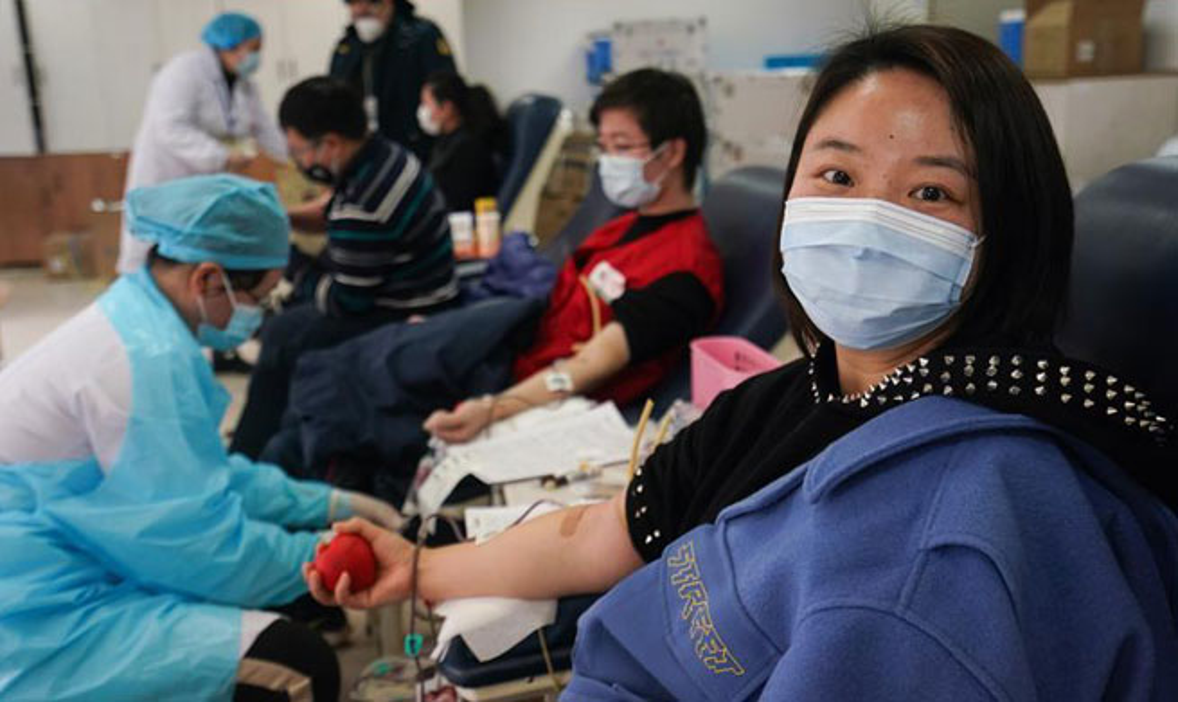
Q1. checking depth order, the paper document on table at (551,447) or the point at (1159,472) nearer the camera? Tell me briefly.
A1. The point at (1159,472) sits closer.

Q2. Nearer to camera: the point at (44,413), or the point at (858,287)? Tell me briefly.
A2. I'd say the point at (858,287).

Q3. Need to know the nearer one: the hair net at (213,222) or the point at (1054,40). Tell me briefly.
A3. The hair net at (213,222) is nearer the lens.

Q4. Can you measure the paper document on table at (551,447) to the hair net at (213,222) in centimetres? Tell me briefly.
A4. Around 54 centimetres, point to point.

